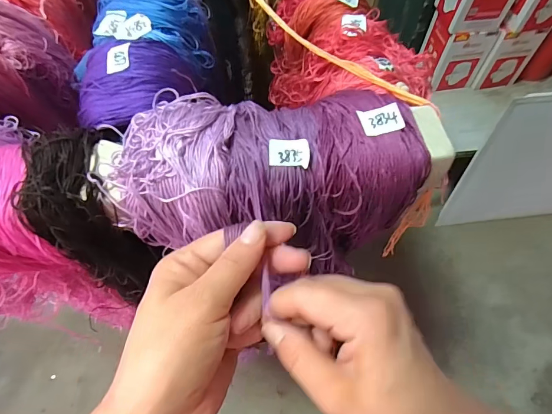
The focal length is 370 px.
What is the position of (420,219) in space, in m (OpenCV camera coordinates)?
(0.142, 0.012, 0.363)

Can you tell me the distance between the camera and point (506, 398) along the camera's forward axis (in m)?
1.133

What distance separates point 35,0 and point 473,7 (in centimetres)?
93.0

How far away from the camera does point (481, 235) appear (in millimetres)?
1259

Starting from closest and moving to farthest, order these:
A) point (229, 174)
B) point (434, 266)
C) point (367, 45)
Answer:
point (229, 174), point (367, 45), point (434, 266)

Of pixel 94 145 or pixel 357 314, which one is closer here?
pixel 357 314

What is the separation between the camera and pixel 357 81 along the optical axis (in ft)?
1.082

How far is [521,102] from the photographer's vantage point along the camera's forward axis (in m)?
0.891

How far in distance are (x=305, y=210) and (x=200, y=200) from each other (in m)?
0.075

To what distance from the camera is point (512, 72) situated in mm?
1080

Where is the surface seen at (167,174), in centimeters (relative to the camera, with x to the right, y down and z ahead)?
(-7.1, -2.1, 23.9)

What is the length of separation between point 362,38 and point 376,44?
0.015 meters

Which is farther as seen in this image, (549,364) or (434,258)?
(434,258)

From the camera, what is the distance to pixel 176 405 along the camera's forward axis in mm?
162

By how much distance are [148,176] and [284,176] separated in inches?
3.52

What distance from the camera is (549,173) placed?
1137 mm

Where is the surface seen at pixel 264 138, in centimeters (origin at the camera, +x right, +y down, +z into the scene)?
(-0.8, -4.7, 24.8)

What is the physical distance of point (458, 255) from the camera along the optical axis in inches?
51.66

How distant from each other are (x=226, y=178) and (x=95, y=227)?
0.110 meters

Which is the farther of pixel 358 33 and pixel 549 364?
pixel 549 364

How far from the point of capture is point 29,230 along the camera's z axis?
24.4 centimetres

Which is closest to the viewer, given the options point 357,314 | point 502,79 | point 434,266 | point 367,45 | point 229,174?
point 357,314

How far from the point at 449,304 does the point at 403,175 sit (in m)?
1.222
